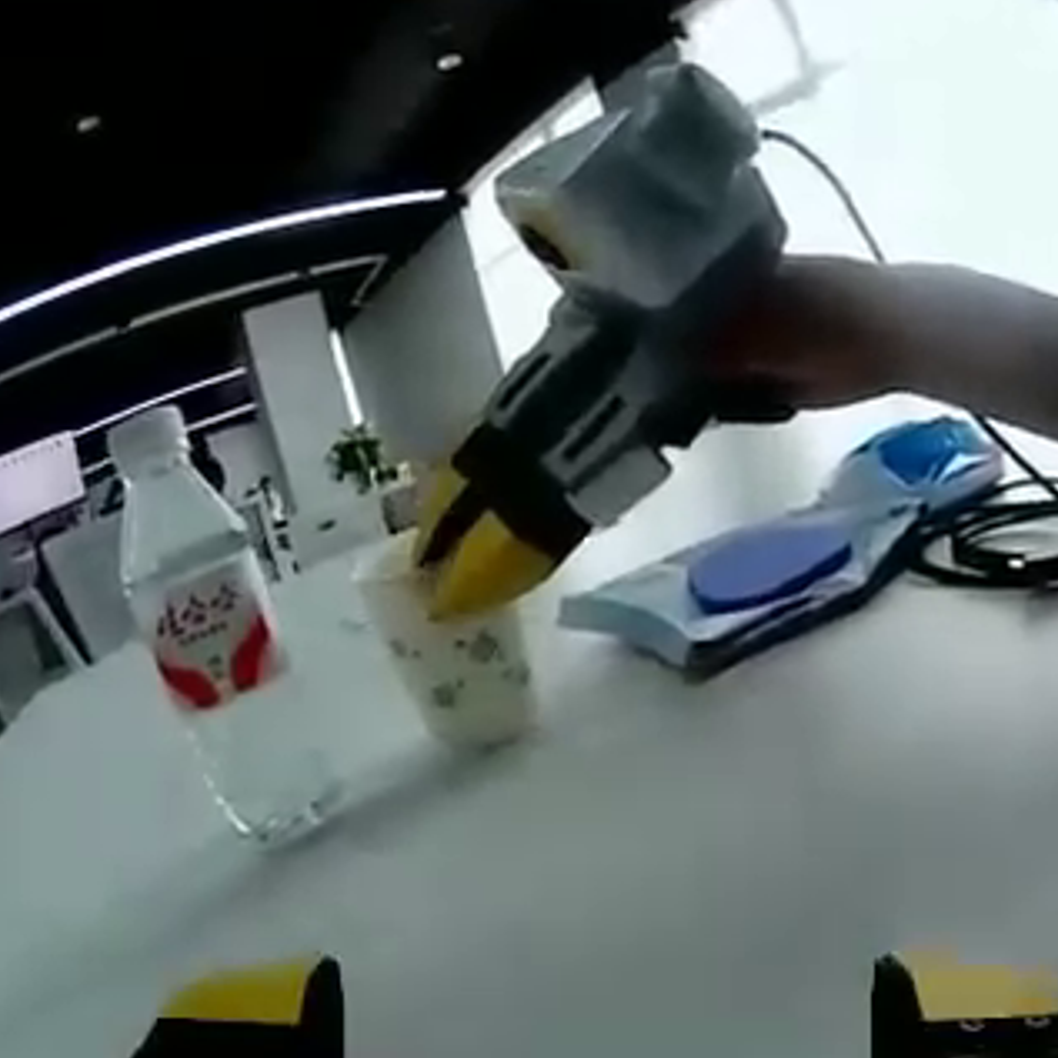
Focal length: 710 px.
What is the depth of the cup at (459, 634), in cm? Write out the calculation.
Physical size ≈ 5.3 cm
Edges: (395, 669), (510, 608)
Apparent size = √((510 − 395)² + (669 − 608)²) = 130 px
Distance from the camera = focal length × physical size ÷ apparent size = 710 × 5.3 ÷ 130 = 28.9 cm
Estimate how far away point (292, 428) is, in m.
5.273
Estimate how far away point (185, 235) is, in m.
3.126
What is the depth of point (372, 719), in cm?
36.1
